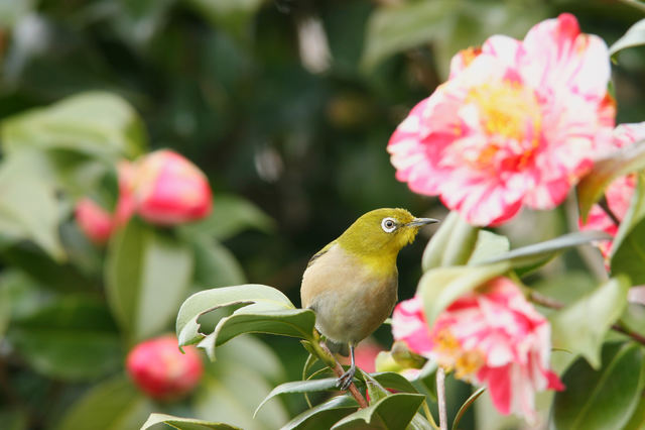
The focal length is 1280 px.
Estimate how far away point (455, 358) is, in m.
0.503
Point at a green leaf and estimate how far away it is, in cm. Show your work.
Position in the image: (544, 250)
Endpoints: (481, 263), (606, 233)
Apparent span = √((606 − 481)² + (263 − 233)²) = 129 px
True span ≈ 5.0 cm
Distance = focal length × true span / apparent span = 1280 × 5.0 / 129 = 49.6 cm
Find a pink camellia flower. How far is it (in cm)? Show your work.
Position in the image: (511, 123)
Endpoints: (412, 190), (608, 57)
Apparent span = √((608 − 412)² + (190 − 57)²) = 237 px
True span ≈ 9.5 cm
Distance = focal length × true span / apparent span = 1280 × 9.5 / 237 = 51.3 cm
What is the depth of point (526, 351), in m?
0.486
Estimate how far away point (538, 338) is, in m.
0.485
